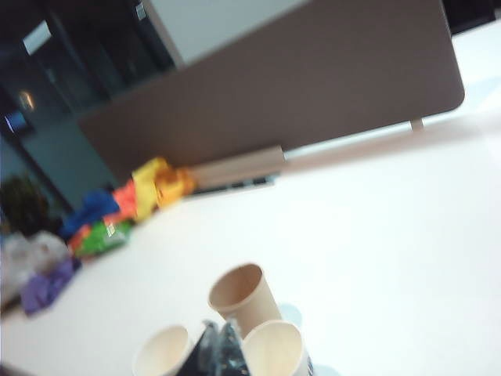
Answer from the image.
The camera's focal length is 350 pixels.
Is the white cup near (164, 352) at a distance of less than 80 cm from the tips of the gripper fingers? Yep
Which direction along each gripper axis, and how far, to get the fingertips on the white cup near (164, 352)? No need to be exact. Left: 4 in, down: 11 in, forward: 7 in
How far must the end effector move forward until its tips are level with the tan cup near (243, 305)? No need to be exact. 8 in
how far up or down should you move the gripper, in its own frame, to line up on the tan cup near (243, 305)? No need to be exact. Down: 9 in
